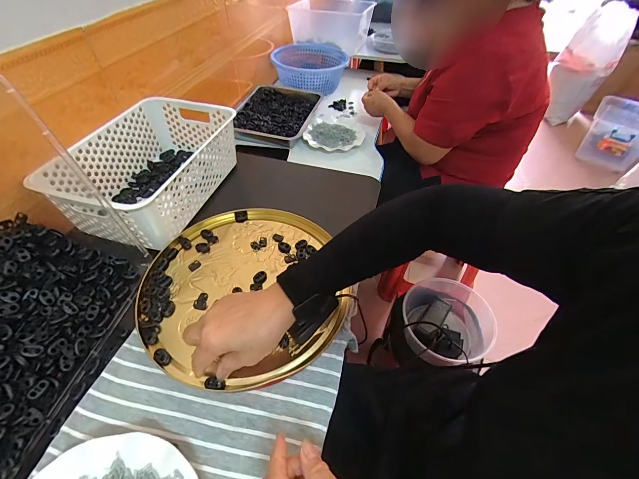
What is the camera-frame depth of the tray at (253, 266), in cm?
46.6
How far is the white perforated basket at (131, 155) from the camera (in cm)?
56.2
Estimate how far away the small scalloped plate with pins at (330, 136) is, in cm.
93.9
